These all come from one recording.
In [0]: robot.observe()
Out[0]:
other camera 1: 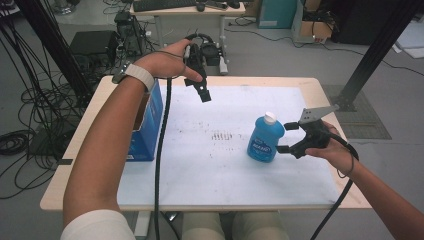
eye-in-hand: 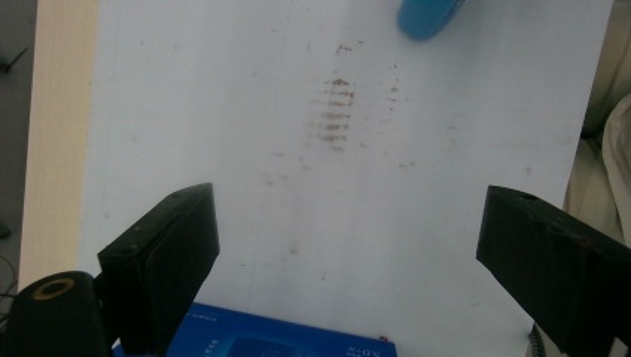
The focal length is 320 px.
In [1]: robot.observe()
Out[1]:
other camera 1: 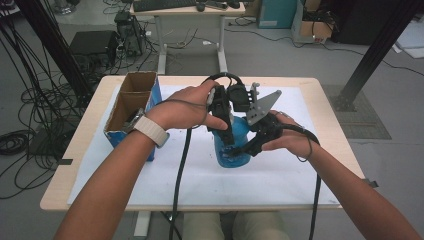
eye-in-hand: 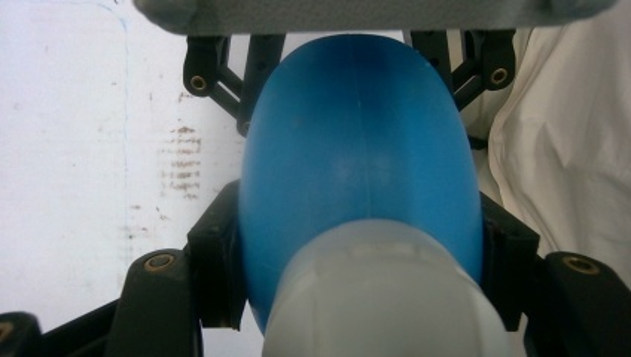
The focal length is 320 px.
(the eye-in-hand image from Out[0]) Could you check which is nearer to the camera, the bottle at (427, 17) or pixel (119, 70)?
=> The bottle at (427, 17).
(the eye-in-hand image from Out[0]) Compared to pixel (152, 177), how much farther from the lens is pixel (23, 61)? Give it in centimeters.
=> 73.1 cm.
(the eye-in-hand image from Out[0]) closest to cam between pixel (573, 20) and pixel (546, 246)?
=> Pixel (546, 246).
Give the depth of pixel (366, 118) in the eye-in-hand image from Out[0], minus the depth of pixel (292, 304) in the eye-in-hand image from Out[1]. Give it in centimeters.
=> 26.9 cm.
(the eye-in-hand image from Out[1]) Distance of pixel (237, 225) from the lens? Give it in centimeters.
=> 8.1 cm.
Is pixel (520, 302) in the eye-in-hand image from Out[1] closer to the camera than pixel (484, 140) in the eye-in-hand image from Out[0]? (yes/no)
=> Yes.
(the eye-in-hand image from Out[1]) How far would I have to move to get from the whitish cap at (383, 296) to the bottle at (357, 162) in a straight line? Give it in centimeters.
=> 2.8 cm.
